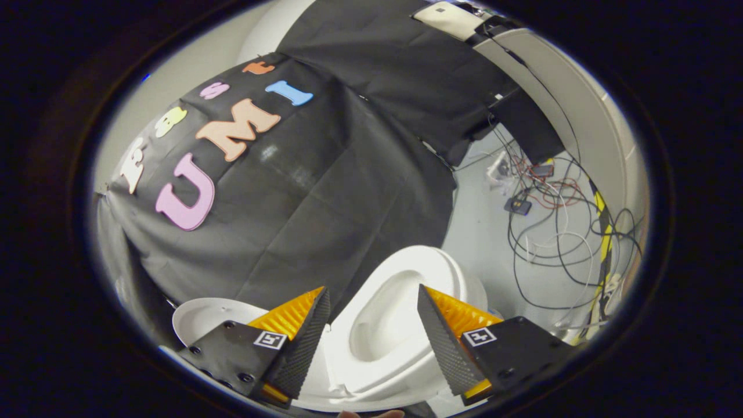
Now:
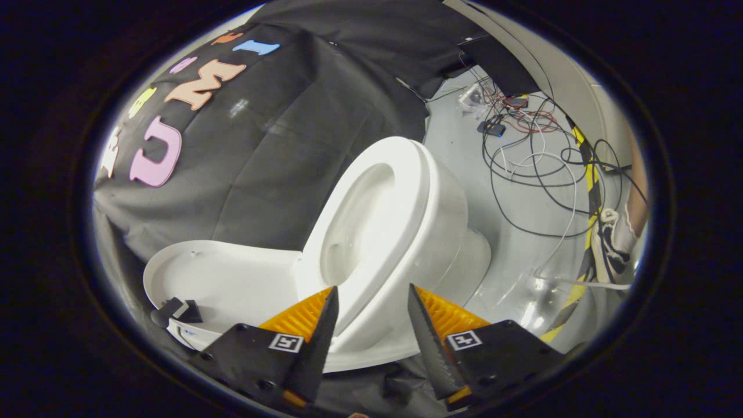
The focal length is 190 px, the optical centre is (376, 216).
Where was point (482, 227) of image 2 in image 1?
[501, 308]
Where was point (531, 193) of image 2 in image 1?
[551, 273]
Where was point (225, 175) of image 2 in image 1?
[257, 239]
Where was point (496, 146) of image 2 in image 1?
[522, 226]
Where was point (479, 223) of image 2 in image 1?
[498, 305]
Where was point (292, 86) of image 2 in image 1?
[326, 154]
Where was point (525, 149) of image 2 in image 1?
[549, 228]
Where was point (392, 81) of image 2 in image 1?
[421, 148]
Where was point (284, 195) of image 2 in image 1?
[315, 267]
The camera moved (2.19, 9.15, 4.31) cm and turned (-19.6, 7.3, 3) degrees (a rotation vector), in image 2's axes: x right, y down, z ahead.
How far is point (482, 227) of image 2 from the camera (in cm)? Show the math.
Same point in image 1: (501, 308)
Lens distortion: too large to triangulate
Estimated depth ≈ 43.5 cm
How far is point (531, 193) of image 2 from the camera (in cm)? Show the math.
Same point in image 1: (551, 273)
Lens distortion: too large to triangulate
Estimated depth ≈ 34.0 cm
